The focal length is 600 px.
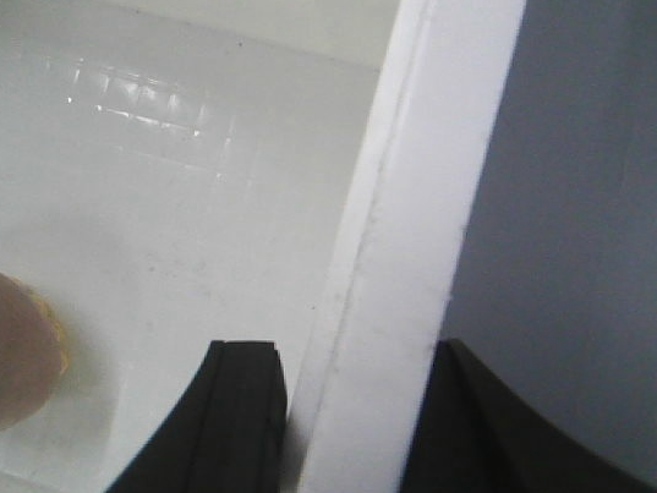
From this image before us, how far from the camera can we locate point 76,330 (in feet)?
1.05

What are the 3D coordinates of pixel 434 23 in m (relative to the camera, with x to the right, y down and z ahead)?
(0.016, -0.034, 0.092)

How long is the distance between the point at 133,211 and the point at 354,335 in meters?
0.26

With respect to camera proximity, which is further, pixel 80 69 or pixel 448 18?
pixel 80 69

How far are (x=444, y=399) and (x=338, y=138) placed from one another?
0.755 feet

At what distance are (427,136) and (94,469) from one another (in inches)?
11.43

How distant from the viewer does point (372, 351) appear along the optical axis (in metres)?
0.09

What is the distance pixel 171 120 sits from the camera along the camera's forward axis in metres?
0.32

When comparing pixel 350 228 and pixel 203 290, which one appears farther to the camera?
pixel 203 290

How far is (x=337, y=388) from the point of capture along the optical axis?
0.287 feet

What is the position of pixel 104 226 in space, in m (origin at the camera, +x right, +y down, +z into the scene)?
(-0.119, -0.011, 0.323)

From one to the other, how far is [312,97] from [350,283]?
0.770 feet

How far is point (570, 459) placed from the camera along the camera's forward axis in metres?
0.08

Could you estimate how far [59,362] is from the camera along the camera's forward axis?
0.31 meters

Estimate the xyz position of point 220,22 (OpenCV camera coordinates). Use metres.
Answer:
(-0.056, -0.117, 0.313)

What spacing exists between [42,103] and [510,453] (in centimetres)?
32.3

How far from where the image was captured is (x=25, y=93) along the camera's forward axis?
33.0cm

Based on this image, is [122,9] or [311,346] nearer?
[311,346]

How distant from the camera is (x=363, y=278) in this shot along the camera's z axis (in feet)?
0.29

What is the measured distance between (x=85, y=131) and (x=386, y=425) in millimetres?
288

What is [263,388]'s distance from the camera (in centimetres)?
9.8
